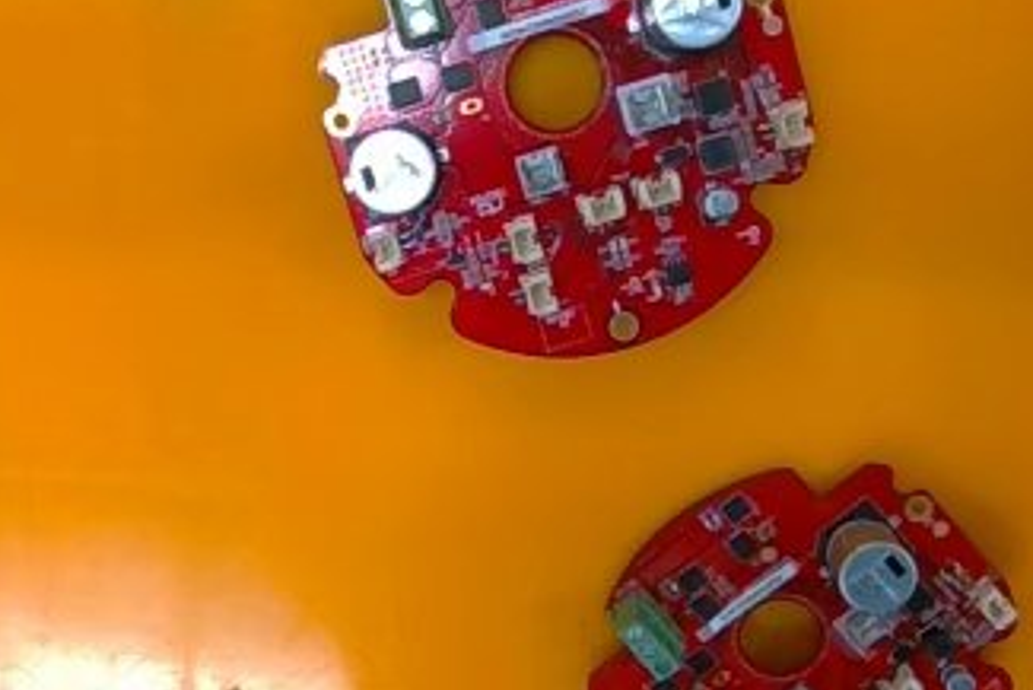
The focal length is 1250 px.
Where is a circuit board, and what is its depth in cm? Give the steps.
Position in the image: (697, 74)
Opposite edges: (340, 176), (797, 62)
Span in pixels = sqrt((797 - 340)**2 + (176 - 62)**2) = 471 px
Actual span ~ 9.1 cm
Distance from the camera = focal length * actual span / span in pixels = 1250 * 9.1 / 471 = 24.2 cm
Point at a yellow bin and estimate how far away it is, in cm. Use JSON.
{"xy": [36, 411], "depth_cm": 27.9}
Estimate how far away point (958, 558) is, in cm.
27.4
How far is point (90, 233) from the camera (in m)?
0.264
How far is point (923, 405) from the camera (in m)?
0.271
